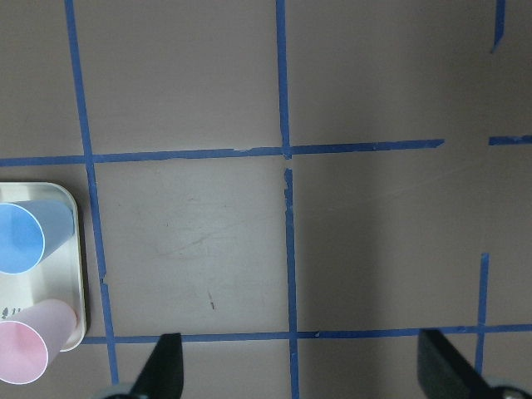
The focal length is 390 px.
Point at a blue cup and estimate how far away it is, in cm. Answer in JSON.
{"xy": [46, 222], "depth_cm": 41.2}
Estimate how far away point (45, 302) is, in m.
0.482
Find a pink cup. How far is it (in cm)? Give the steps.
Pixel: (32, 355)
Opposite edges: (38, 302), (38, 377)
Size in pixels = 377 - 302 = 75 px
Real size ≈ 8.7 cm
Distance = focal length * real size / size in pixels = 390 * 8.7 / 75 = 45.2 cm
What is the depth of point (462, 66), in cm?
43.8
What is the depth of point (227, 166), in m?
0.466
